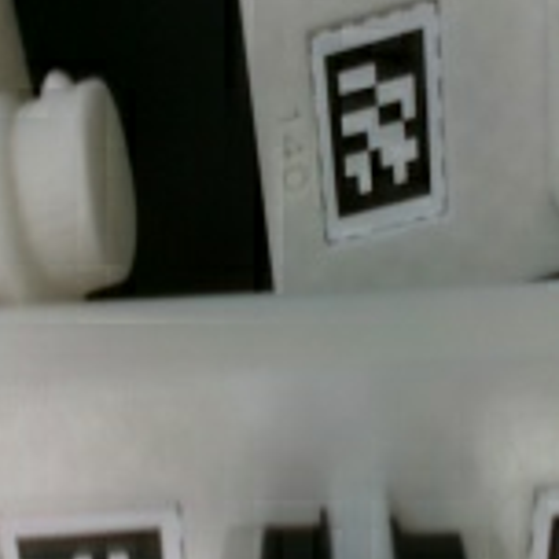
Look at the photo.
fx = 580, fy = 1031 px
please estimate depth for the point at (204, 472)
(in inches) 3 inches or so.
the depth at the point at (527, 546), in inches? Somewhere near 3 inches.
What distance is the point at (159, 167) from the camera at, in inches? Its depth is about 5 inches.
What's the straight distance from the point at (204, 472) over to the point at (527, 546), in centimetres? About 4 centimetres, straight-line.
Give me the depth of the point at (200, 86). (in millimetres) About 129 millimetres from the camera.
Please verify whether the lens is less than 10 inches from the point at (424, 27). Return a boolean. true
